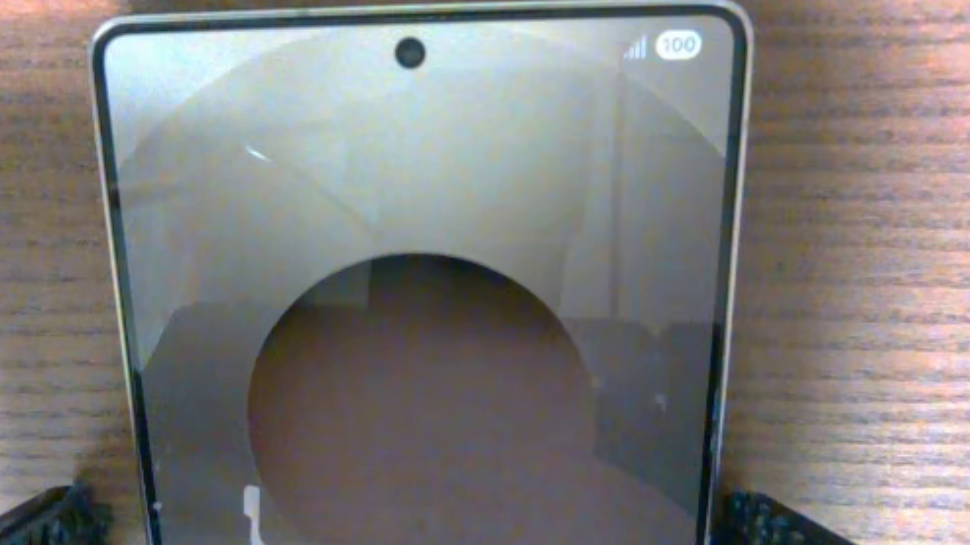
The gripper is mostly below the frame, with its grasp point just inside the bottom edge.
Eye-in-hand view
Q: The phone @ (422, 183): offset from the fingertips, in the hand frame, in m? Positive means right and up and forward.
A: (+0.00, +0.05, +0.01)
